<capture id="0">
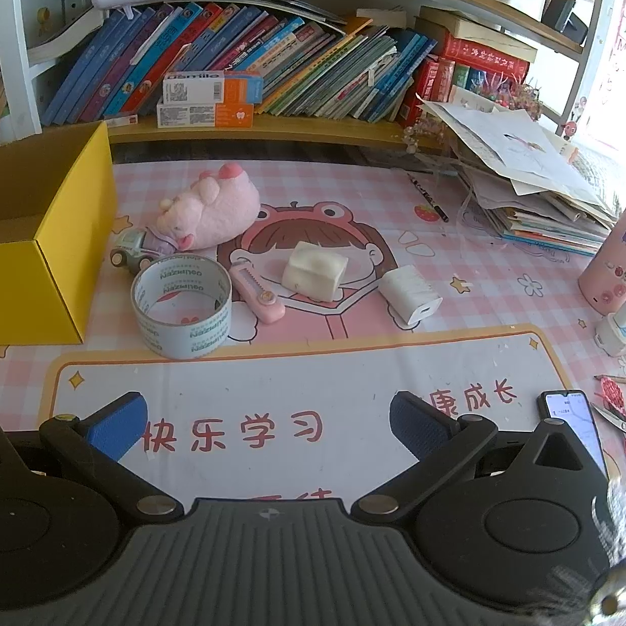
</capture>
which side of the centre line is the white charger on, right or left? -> Right.
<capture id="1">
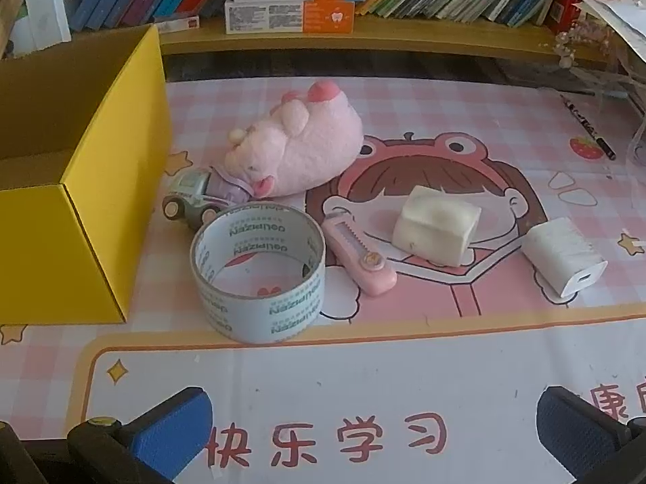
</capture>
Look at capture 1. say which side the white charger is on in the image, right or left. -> Right.
